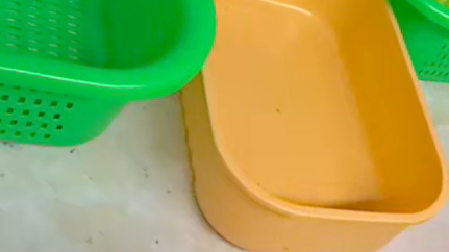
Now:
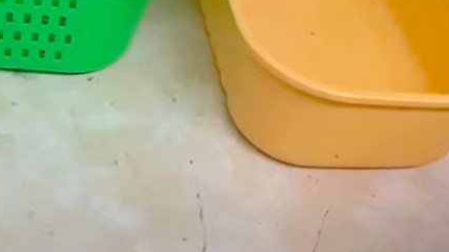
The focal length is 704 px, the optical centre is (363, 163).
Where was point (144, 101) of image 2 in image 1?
[119, 176]
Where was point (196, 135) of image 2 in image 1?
[163, 214]
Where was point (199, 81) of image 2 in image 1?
[171, 158]
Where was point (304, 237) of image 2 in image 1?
out of view
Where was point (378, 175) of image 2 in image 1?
out of view
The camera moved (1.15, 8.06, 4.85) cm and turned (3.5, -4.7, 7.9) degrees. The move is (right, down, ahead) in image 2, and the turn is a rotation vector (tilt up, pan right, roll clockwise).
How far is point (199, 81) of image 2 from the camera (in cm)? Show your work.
Same point in image 1: (171, 158)
Lens distortion: small, but non-square pixels can throw off triangulation
Estimated depth ≈ 39.7 cm
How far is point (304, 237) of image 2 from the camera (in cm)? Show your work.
Same point in image 1: out of view, so can't triangulate
Estimated depth ≈ 35.2 cm
